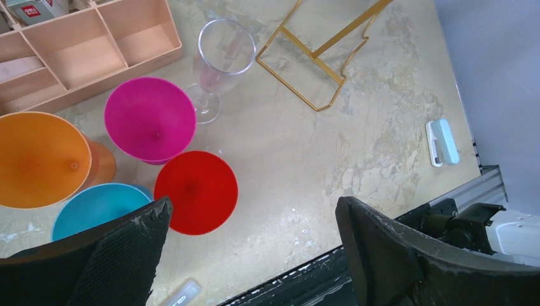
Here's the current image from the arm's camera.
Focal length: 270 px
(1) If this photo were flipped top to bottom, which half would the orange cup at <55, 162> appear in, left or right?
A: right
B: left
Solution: B
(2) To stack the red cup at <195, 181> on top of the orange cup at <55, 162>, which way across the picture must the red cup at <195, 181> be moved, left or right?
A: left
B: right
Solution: A
